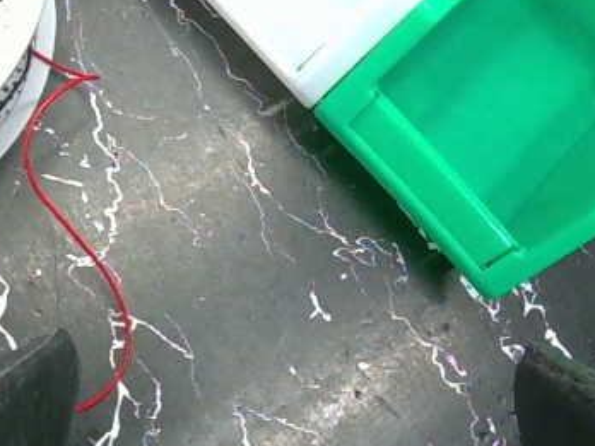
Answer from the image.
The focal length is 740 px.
[INFO] pixel [260, 264] distance from viewpoint: 340 millimeters
[INFO] farthest of pixel [190, 440] and pixel [522, 289]: pixel [522, 289]
[INFO] depth of pixel [130, 347]: 317 millimeters
[INFO] distance from camera to pixel [86, 192]: 324 millimeters
[INFO] distance camera to pixel [385, 260]: 358 millimeters
[INFO] estimated depth of pixel [341, 308]: 347 millimeters
[INFO] range pixel [522, 289] to pixel [130, 347]: 197 millimeters
